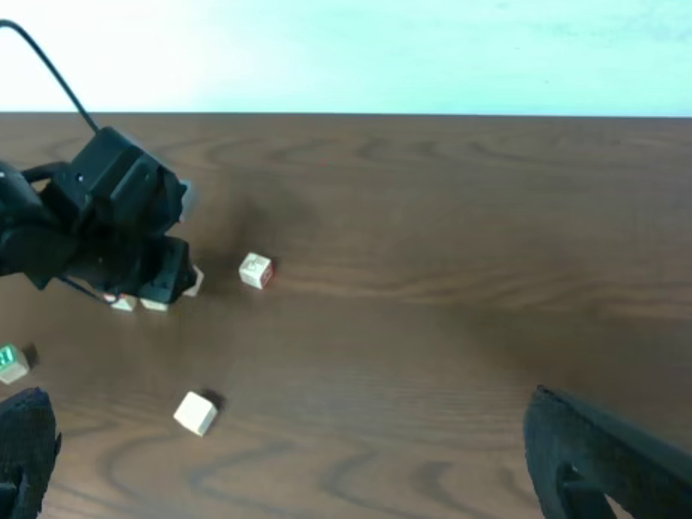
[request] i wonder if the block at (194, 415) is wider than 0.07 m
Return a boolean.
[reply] False
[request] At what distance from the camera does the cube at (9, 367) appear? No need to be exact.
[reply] 0.56 m
